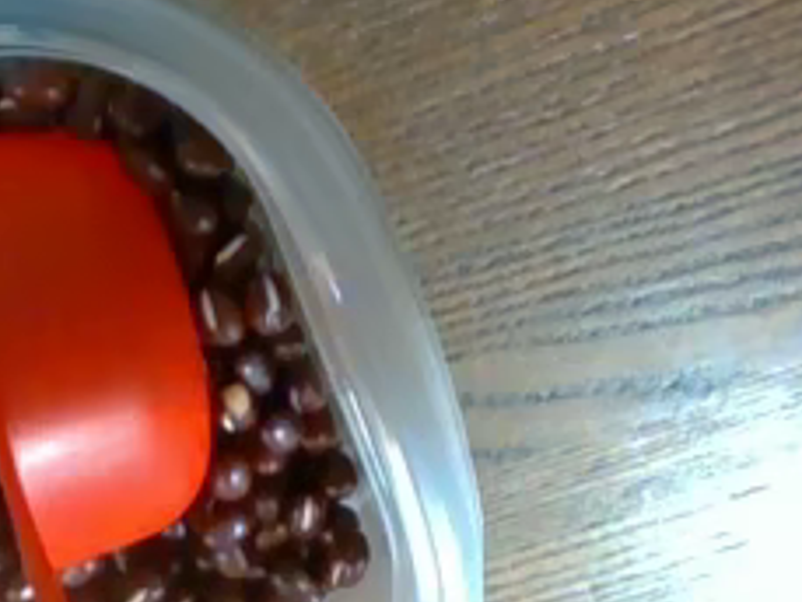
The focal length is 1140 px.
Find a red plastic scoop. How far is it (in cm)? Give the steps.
Pixel: (61, 278)
Opposite edges: (15, 529), (201, 478)
Apparent size = √((201 − 15)² + (529 − 478)²) = 193 px
Real size ≈ 2.5 cm
Distance from the camera = focal length × real size ÷ apparent size = 1140 × 2.5 ÷ 193 = 14.8 cm
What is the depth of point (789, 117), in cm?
19.1
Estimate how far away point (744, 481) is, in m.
0.207
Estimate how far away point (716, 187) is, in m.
0.194
